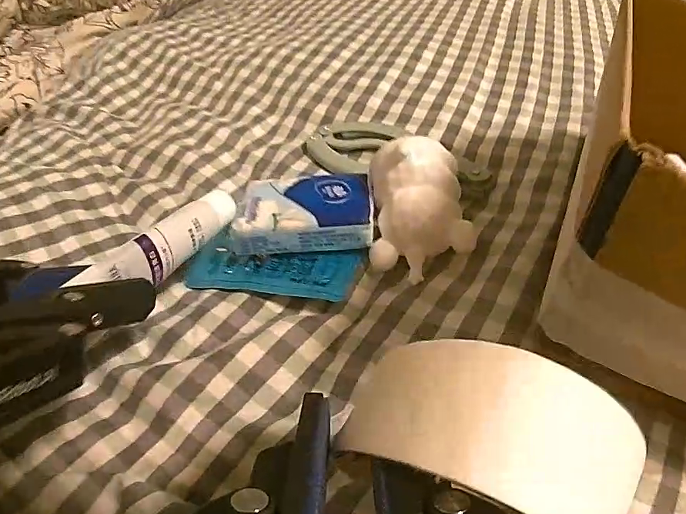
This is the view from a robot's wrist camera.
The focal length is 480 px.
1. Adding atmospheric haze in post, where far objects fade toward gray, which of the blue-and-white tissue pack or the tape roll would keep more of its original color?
the tape roll
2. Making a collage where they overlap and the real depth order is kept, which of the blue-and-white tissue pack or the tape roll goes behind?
the blue-and-white tissue pack
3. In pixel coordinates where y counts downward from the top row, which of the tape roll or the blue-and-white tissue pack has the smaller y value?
the blue-and-white tissue pack
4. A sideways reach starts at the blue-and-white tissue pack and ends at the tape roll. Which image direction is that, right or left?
right
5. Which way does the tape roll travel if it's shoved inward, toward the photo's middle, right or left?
left
